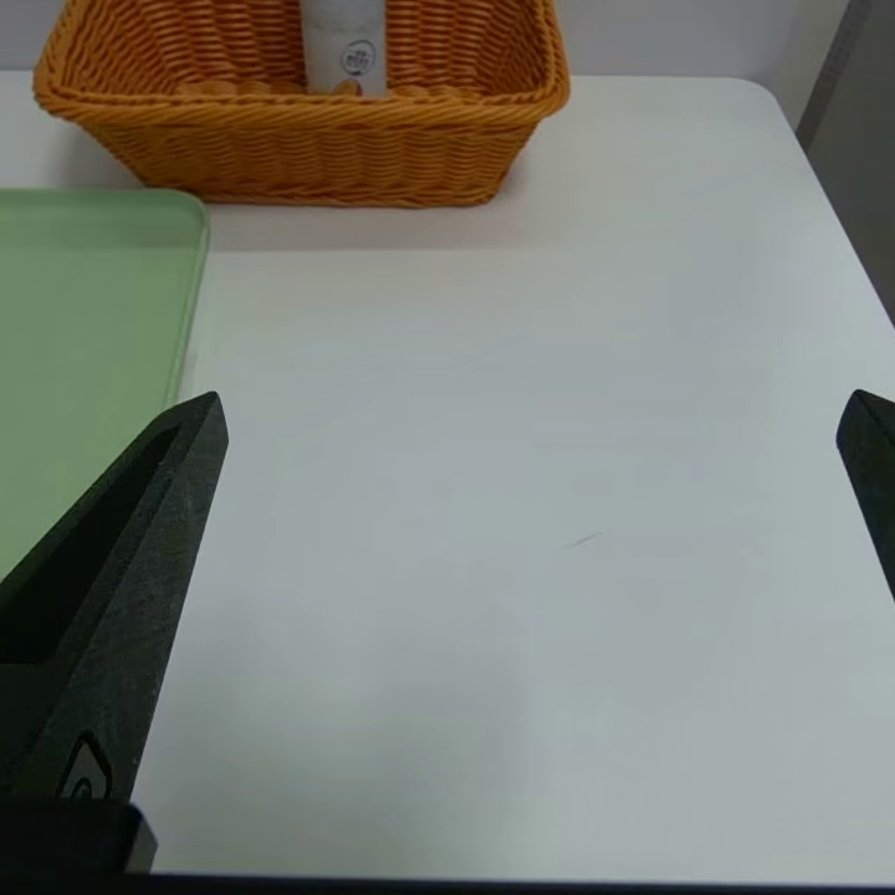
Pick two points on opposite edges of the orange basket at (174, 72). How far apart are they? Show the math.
True size ~ 27.5 cm
Edges: (40, 103), (563, 103)
Size in the image = 563 - 40 = 523 px
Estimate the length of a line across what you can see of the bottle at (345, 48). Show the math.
True size ~ 4.8 cm
Edges: (305, 49), (386, 47)
Size in the image = sqrt((386 - 305)**2 + (49 - 47)**2) = 81 px
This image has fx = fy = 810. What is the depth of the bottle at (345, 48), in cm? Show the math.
Depth = focal length * true size / size in the image = 810 * 4.8 / 81 = 48.0 cm
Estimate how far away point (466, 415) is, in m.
0.41
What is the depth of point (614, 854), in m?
0.29
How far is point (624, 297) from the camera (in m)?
0.47
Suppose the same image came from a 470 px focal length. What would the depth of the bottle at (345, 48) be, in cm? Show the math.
Depth = focal length * true size / size in the image = 470 * 4.8 / 81 = 27.9 cm
